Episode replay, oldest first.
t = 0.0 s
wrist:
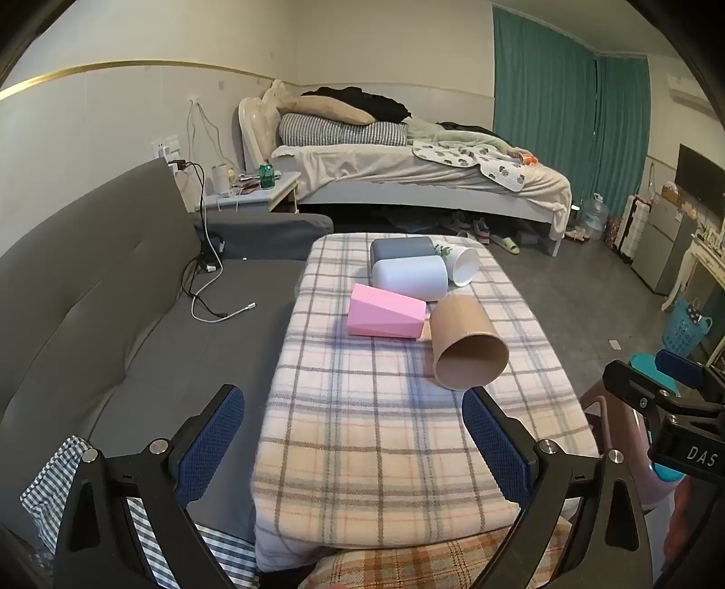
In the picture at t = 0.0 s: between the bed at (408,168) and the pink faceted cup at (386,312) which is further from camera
bed
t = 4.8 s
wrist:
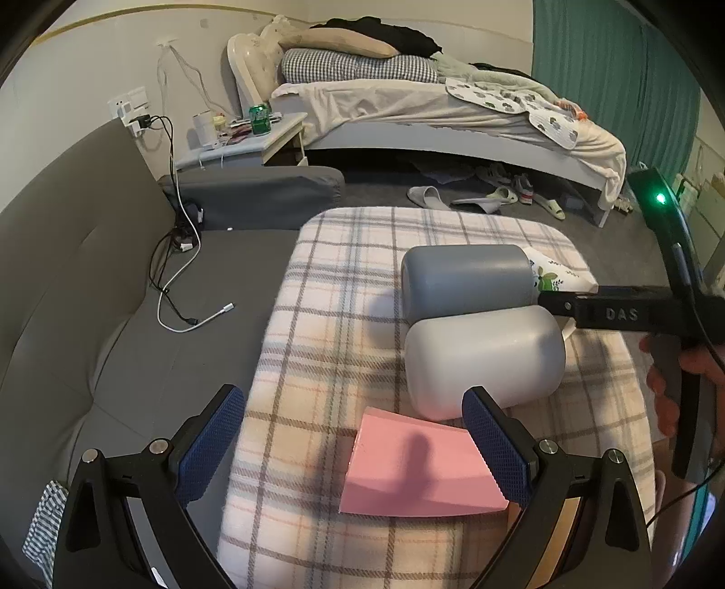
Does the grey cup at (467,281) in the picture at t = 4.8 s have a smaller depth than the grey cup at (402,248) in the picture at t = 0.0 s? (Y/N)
Y
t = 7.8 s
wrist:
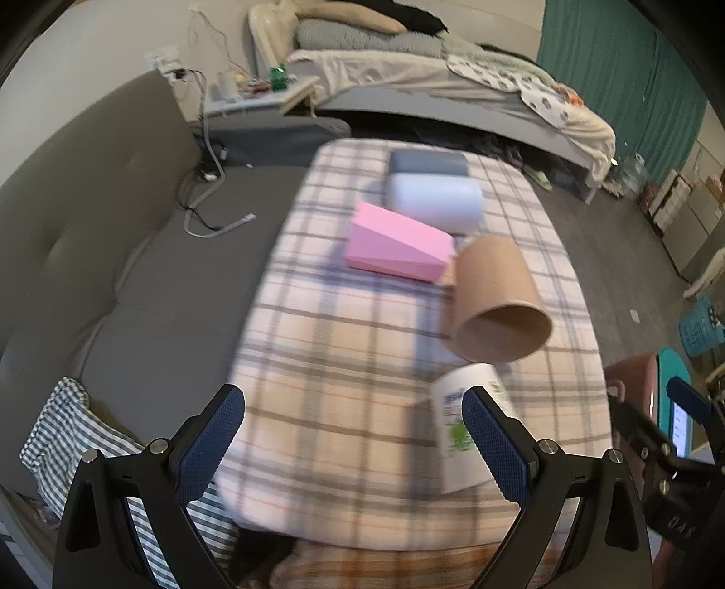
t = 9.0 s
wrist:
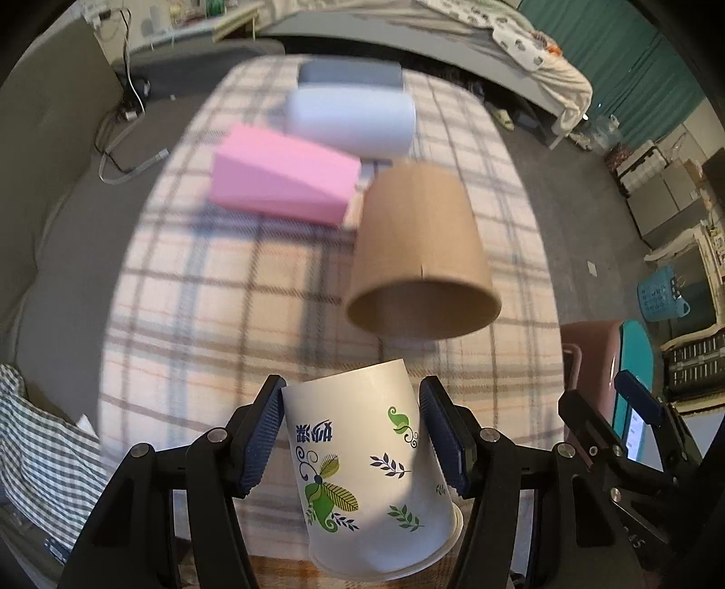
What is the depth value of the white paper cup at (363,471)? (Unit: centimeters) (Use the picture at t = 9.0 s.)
7.8
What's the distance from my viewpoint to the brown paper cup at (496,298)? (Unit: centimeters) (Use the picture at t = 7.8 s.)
17.7
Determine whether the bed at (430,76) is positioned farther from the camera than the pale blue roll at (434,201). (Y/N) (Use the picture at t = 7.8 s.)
Y
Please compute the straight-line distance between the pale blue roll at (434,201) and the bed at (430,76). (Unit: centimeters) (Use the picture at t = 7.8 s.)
131.5
